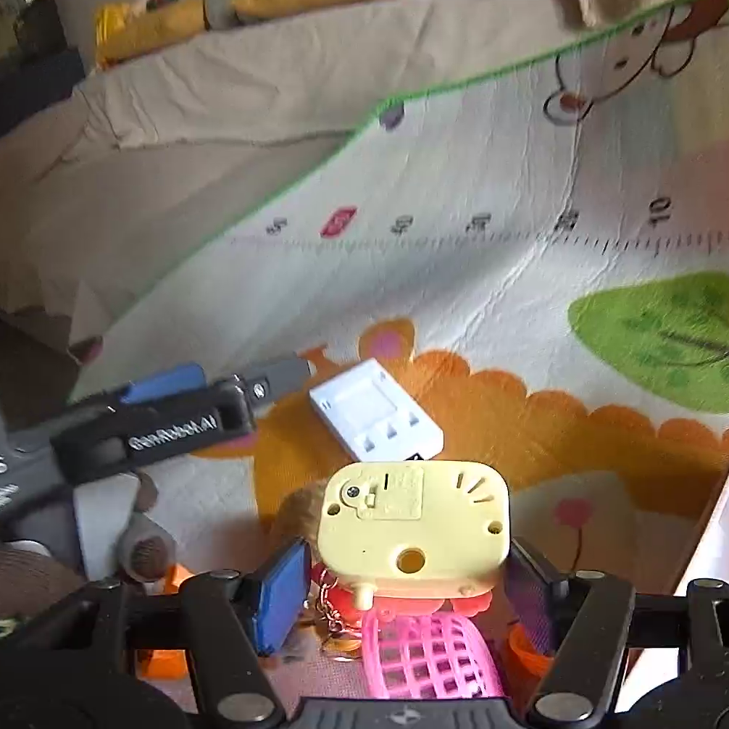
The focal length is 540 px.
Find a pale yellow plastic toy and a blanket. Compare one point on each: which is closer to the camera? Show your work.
Pale yellow plastic toy: at (406, 527), depth ≈ 12.8 cm
Blanket: at (677, 217), depth ≈ 39.9 cm
Comparison: 12.8 < 39.9
Closer: pale yellow plastic toy
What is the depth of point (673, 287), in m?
0.385
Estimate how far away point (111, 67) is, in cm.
130.4
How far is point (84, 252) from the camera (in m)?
0.890
